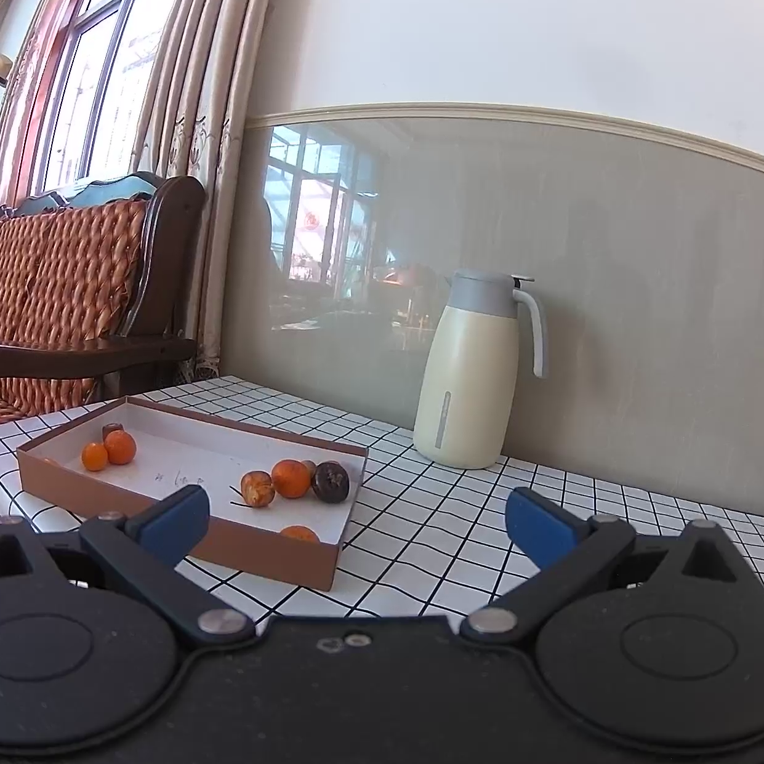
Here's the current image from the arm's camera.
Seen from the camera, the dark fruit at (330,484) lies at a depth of 469 millimeters.
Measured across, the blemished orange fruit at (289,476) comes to 40 millimeters.
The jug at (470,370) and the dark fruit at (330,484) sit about 246 millimeters from each other.
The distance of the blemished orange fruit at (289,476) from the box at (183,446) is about 169 millimeters.
